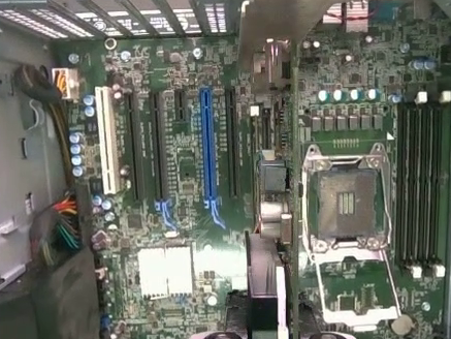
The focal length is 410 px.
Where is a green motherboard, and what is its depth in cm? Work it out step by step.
Location: (176, 205)
Endpoints: (93, 210), (447, 172)
Apparent size = sqrt((447 - 93)^2 + (210 - 172)^2) = 356 px
Physical size: about 30.3 cm
Distance = focal length * physical size / apparent size = 410 * 30.3 / 356 = 34.9 cm
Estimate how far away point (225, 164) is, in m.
0.34
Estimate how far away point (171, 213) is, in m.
0.35
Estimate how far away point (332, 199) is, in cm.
34.8
